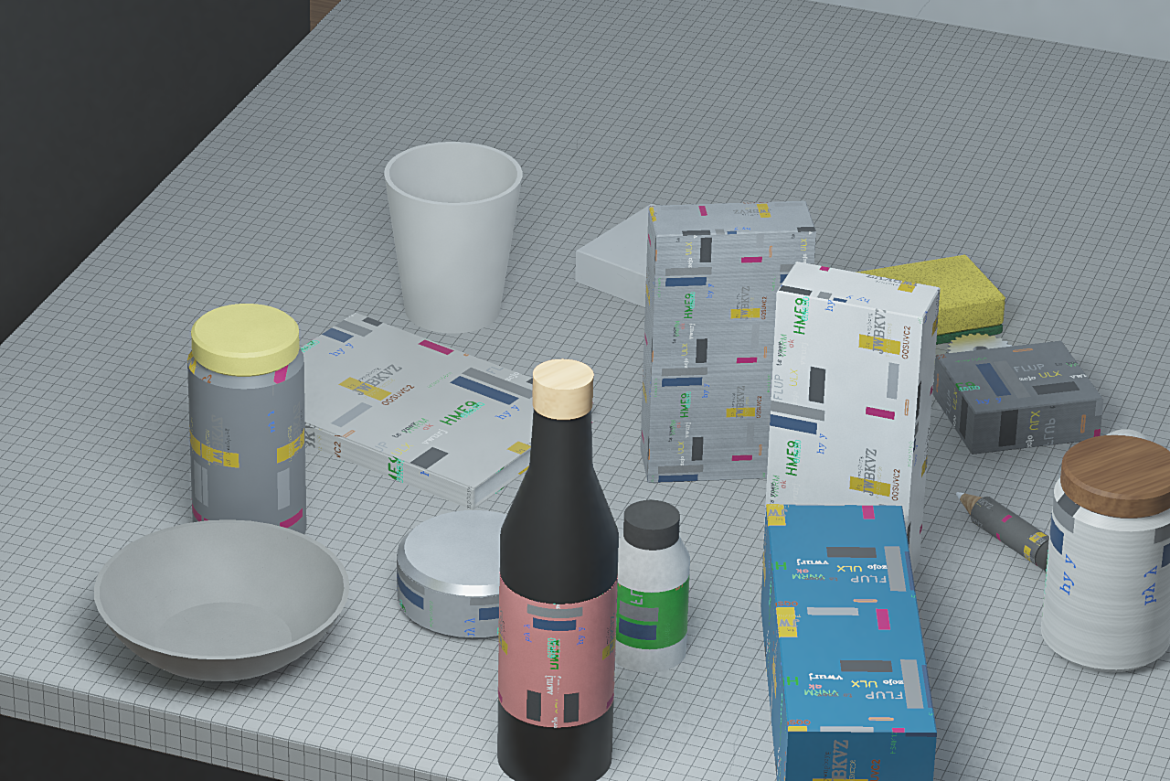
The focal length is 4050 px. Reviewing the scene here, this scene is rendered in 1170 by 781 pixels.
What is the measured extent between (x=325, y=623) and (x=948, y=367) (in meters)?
0.465

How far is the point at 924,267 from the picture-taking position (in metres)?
2.530

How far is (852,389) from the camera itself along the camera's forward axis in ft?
7.228

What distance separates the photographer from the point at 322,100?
2.775 metres

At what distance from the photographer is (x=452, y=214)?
244.5 cm

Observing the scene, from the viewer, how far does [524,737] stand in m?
2.079

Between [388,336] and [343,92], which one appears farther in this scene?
[343,92]

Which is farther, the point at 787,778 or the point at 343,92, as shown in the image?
the point at 343,92

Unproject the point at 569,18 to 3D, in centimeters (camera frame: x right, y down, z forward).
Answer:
(-1.1, -26.6, 289.6)

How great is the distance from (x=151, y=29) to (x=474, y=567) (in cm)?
75.0

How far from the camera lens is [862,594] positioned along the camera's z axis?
83.96 inches

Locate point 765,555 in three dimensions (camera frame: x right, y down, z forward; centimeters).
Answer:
(9.8, 9.0, 220.8)

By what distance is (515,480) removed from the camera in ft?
7.718

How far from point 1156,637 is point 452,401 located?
459 millimetres

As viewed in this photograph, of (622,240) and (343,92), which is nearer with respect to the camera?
(622,240)

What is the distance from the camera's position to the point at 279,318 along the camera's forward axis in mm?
2235

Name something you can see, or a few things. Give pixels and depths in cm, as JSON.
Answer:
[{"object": "box", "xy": [845, 646], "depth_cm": 209.1}, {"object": "bowl", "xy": [221, 597], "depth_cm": 222.9}]

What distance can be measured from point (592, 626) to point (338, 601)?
0.626 feet
